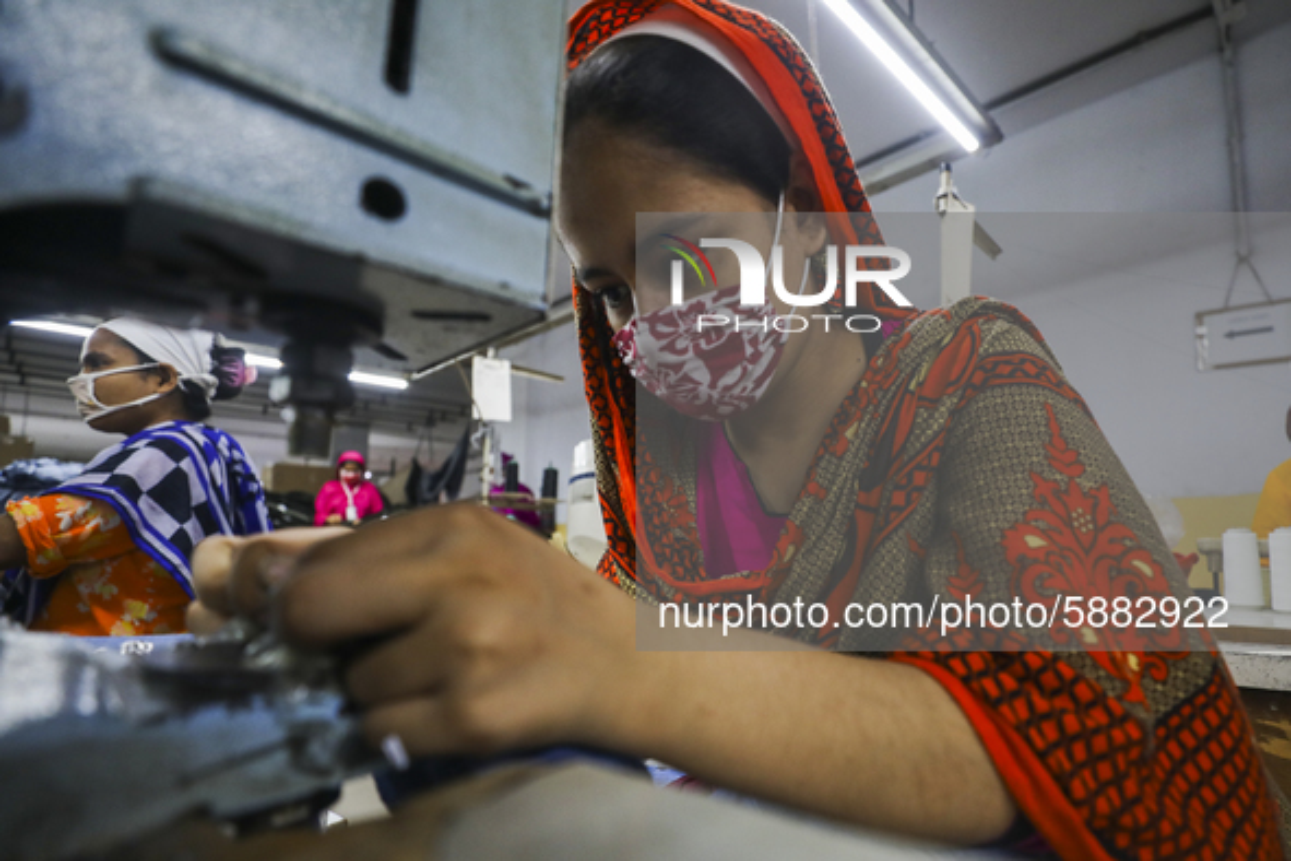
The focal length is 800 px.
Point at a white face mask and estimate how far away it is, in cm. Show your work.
Pixel: (99, 407)
Opposite edges: (73, 396), (167, 392)
Size in pixels = √((167 − 73)² + (396 − 392)²) = 94 px
True size ≈ 12.2 cm
Depth = focal length × true size / size in pixels = 800 × 12.2 / 94 = 103.8 cm
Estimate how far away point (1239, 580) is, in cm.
129.2
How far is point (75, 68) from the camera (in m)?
0.325
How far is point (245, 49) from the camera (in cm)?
34.6
